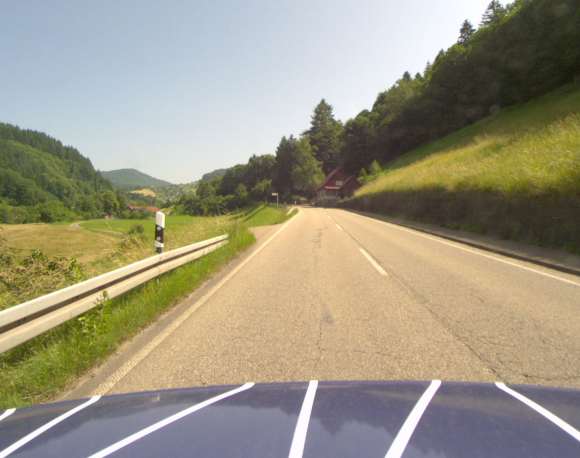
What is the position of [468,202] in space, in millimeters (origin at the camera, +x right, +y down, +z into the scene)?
(8154, -1201, 15882)

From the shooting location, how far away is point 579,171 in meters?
9.33

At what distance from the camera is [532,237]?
10605mm

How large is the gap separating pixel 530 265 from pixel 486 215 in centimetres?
617

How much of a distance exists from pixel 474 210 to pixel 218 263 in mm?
11787

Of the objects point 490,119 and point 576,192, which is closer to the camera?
point 576,192

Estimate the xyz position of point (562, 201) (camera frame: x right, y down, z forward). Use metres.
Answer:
(7.73, -0.77, 9.68)

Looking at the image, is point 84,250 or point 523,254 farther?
point 84,250

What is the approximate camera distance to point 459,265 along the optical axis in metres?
8.92

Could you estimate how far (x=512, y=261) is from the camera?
364 inches

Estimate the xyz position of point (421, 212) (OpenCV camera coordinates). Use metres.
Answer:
(8.54, -1.06, 22.78)

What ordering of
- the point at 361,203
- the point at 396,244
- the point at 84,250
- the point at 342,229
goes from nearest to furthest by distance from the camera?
the point at 396,244 < the point at 342,229 < the point at 361,203 < the point at 84,250

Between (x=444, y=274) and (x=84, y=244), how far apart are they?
8625cm

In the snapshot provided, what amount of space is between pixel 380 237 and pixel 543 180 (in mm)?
6490

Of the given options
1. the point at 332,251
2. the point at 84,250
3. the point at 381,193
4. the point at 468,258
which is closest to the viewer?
the point at 468,258

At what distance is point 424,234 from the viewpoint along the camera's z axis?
53.7ft

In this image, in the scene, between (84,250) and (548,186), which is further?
(84,250)

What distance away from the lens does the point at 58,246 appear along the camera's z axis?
73.8m

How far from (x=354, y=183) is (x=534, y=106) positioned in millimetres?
36664

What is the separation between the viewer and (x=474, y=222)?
1493 centimetres

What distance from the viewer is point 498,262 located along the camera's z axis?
30.4 feet

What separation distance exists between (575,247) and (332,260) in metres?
6.32

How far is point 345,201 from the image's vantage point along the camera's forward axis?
6519 centimetres
